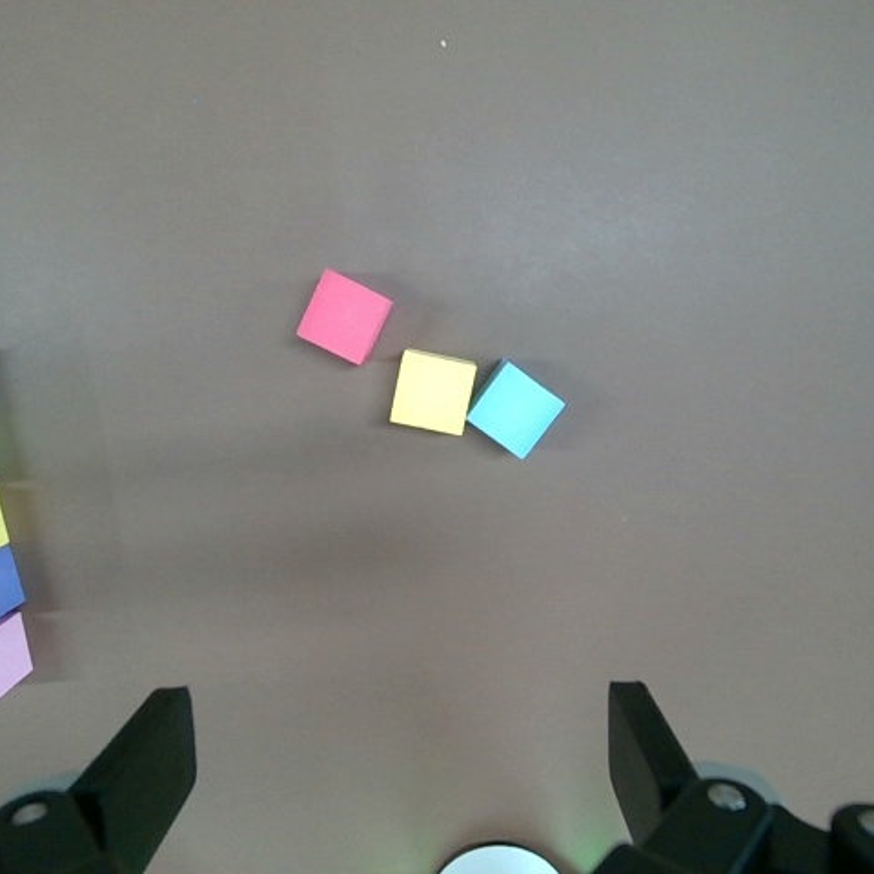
Operator: Let me check the distance from the red-pink block @ (x=345, y=317) to the blue cube @ (x=514, y=410). I need it in millimeters.
Robot: 159
Operator: Give your best guess for how wide the red-pink block @ (x=345, y=317) is. I need it in millimeters.
Robot: 61
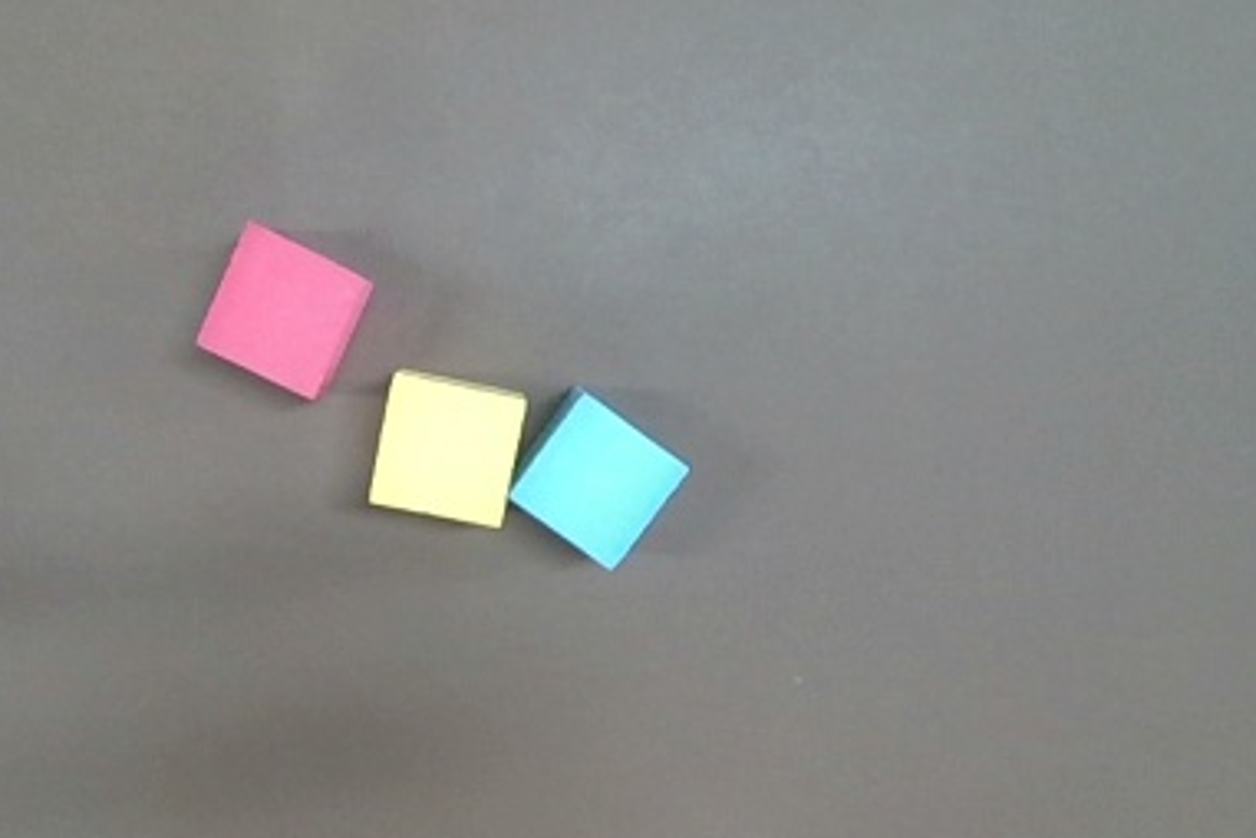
Operator: Let me check the distance from the red-pink block @ (x=288, y=305) to the blue cube @ (x=595, y=486). I need it in millimeters.
Robot: 160
